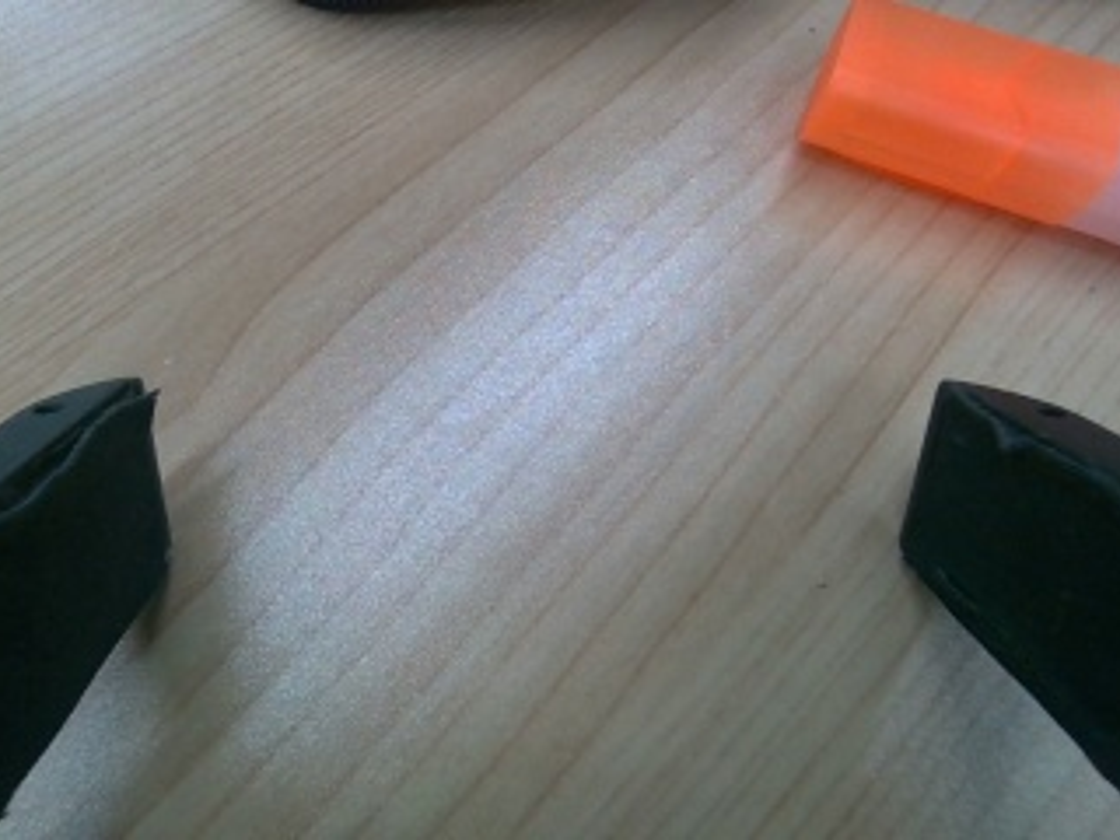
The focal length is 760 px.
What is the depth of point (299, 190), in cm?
11.8
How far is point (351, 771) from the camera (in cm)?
8.7
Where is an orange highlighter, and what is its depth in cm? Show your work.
Position in the image: (1009, 120)
Opposite edges: (1011, 212), (1063, 49)
Apparent span = sqrt((1063 - 1011)**2 + (212 - 49)**2) = 171 px
Real span ~ 2.4 cm
Distance from the camera = focal length * real span / apparent span = 760 * 2.4 / 171 = 10.7 cm
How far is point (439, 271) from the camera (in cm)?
11.3
